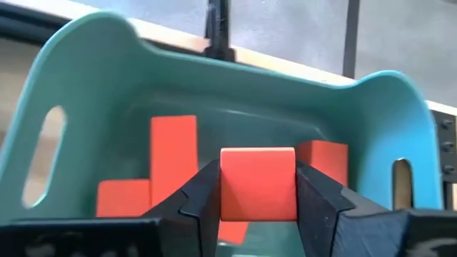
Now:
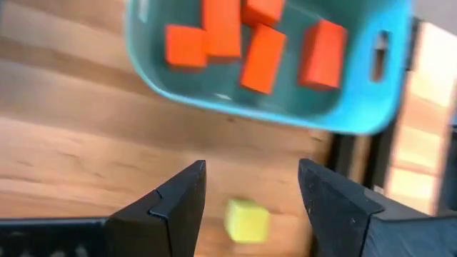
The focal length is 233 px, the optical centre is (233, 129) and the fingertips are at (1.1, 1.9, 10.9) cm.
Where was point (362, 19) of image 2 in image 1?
[366, 137]
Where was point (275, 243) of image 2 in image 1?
out of view
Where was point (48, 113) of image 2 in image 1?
out of view
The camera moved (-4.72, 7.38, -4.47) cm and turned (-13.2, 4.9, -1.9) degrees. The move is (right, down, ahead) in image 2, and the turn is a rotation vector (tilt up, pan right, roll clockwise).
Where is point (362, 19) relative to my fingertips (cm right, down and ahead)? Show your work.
Match in image 1: (366, 137)
Lens distortion: small
With the camera's turn undone = (366, 137) rotated by (13.2, -4.9, 1.9) degrees = (343, 88)
Parallax in y = 88 − 19 = 69 px
Pixels from centre = 88 − 129 = -41 px
Depth = (focal length × move down − pixels from centre × move ahead) ÷ parallax = (233 × 7.38 − (-41) × (-4.47)) ÷ 69 = (1719.54 − 183.27) ÷ 69 = 1536.27 ÷ 69 = 22.3 cm
Right of the camera ≈ 12.5 cm
Down from the camera ≈ -10.6 cm
From the fingertips = (right, down, depth) − fingertips = (12.5, -10.6, 22.3) − (1.1, 1.9, 10.9) = (11.4, -12.5, 11.4) cm
Between the fingers? no
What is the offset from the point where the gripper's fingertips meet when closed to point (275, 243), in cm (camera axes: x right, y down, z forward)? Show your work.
Match in image 1: out of view, so can't triangulate
Estimated depth ≈ 25.6 cm
Right of the camera ≈ 4.8 cm
Down from the camera ≈ 12.7 cm
From the fingertips = (right, down, depth) − fingertips = (4.8, 12.7, 25.6) − (1.1, 1.9, 10.9) = (3.7, 10.8, 14.7) cm
Between the fingers? no
